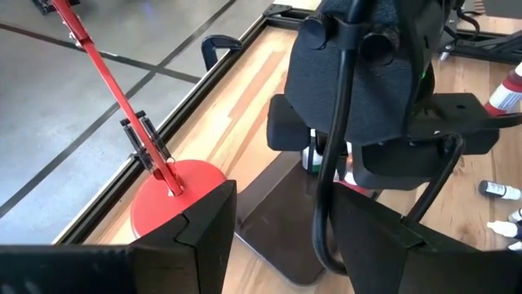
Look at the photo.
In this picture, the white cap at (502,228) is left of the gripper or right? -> right
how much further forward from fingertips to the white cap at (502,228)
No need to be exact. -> about 17 centimeters
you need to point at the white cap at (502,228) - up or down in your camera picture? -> down
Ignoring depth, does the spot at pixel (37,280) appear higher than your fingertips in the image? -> no
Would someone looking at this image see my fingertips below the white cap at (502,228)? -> no
